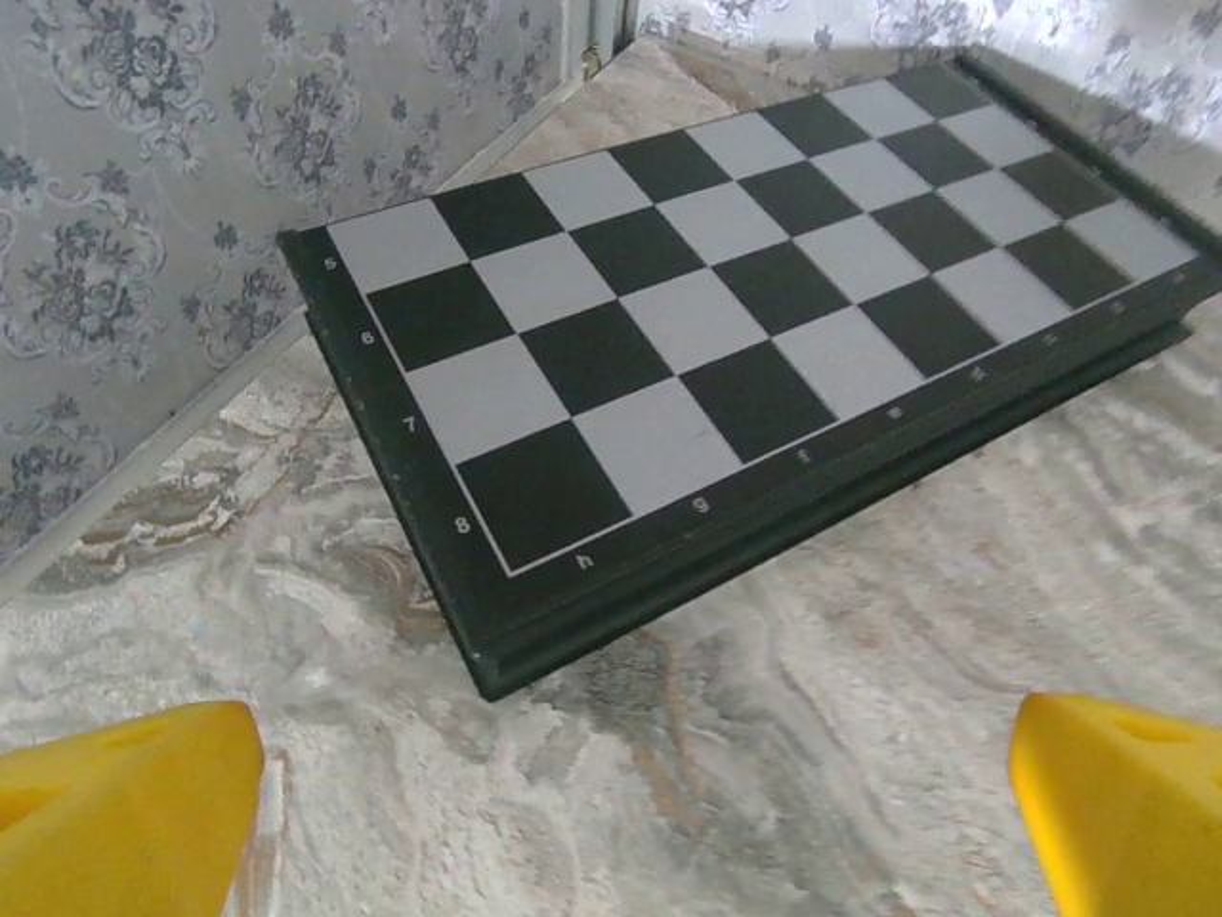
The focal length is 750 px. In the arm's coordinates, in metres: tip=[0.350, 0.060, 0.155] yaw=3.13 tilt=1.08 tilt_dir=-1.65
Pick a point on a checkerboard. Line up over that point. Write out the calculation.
Checkerboard: at (764, 306)
Where the gripper would land: (572, 882)
Offset right in the image ≈ 0.060 m
Offset up in the image ≈ 0.183 m
Image right, in the arm's axes = (cos(yaw), sin(yaw)) = (cos(3.13), sin(3.13)) = (-1.000, 0.012)
Image up, in the arm's axes = (-sin(yaw), cos(yaw)) = (-0.012, -1.000)
Move = offset right × image right + offset up × image up = 0.060 × (-1.000, 0.012) + 0.183 × (-0.012, -1.000) = (-0.062, -0.182) m
New position = tip + move = (0.350, 0.060) + (-0.062, -0.182) = (0.288, -0.122) m
Distance to move = √((-0.062)² + (-0.182)²) = 0.192 m
Lined up before the move (within 0.02 m)? 0.192 ≥ 0.02, so no
